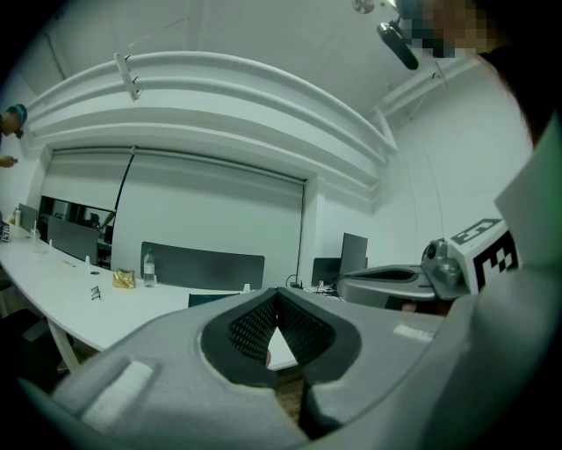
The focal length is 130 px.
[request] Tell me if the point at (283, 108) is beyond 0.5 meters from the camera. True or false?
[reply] true
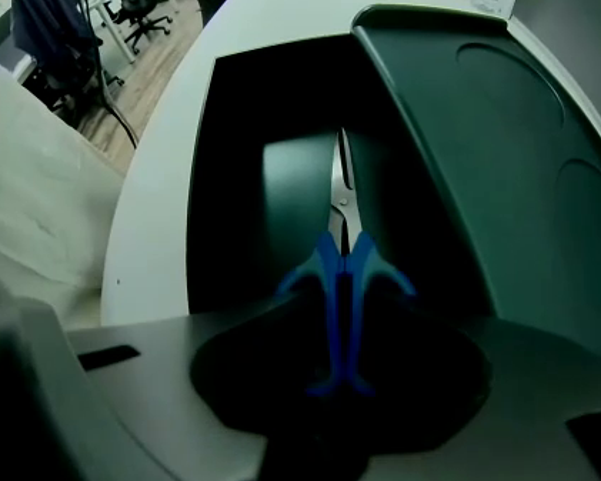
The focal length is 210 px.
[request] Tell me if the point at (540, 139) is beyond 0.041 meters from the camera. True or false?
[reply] true
